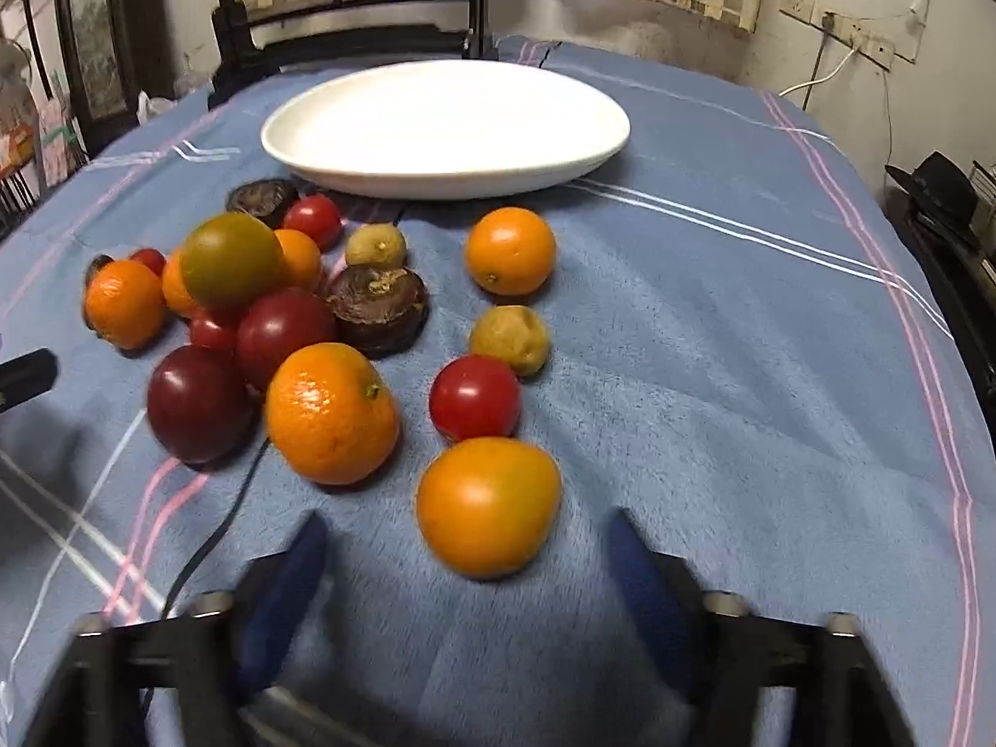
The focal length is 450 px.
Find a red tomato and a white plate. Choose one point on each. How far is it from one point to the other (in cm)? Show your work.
Red tomato: pixel (473, 400), depth: about 13.2 cm
White plate: pixel (429, 130), depth: about 28.9 cm
Offset across the image: about 20.4 cm
Depth offset = 28.9 - 13.2 = 15.7 cm
Distance = sqrt(offset across the image^2 + depth offset^2) = sqrt(20.4^2 + 15.7^2) = 25.7 cm
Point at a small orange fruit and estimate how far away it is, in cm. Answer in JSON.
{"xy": [124, 292], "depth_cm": 15.4}
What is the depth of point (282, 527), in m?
0.132
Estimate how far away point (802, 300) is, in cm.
19.0
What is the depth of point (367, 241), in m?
0.184
